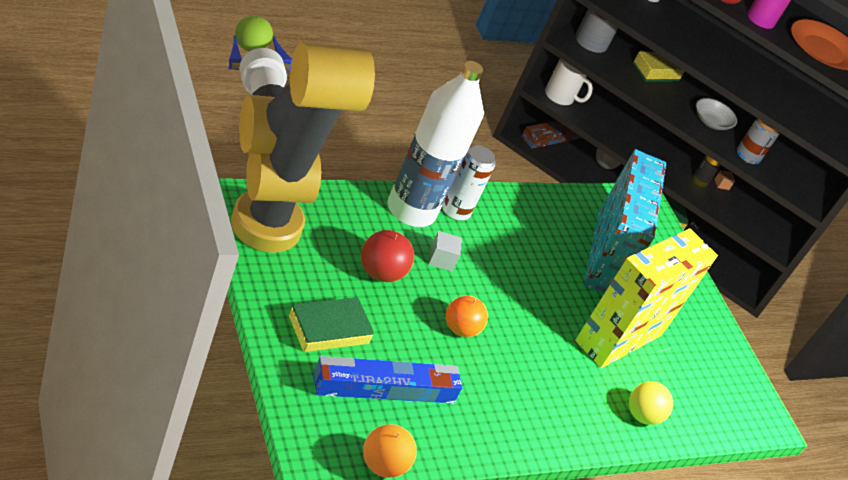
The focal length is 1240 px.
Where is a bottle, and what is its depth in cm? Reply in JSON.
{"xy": [438, 148], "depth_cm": 196.7}
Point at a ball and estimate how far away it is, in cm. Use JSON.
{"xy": [650, 403], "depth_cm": 189.5}
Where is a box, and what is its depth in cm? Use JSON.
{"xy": [386, 380], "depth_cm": 178.3}
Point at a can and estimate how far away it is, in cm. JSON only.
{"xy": [469, 182], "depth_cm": 206.5}
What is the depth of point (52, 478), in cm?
219.0
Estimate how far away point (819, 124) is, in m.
2.939
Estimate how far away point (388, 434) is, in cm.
168.5
